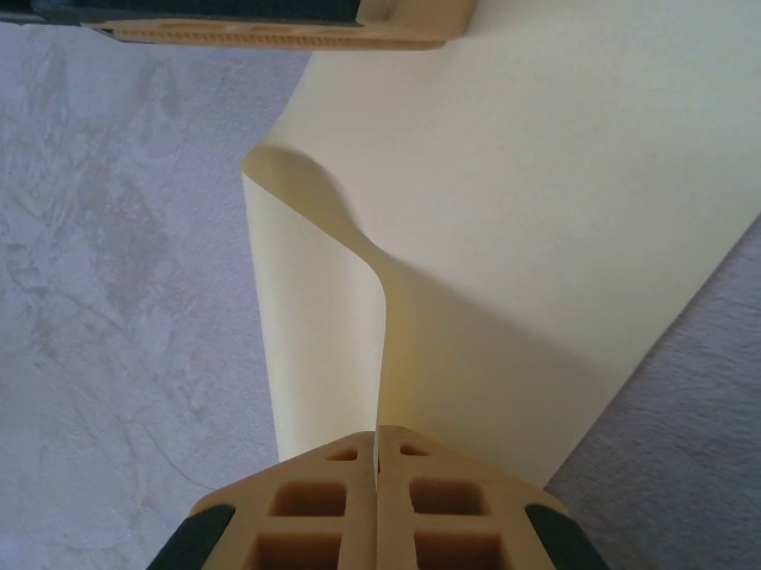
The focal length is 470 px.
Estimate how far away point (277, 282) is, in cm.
12.2
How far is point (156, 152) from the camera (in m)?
0.16
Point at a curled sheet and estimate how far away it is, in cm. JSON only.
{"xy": [488, 214], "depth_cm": 9.0}
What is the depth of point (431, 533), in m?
0.06
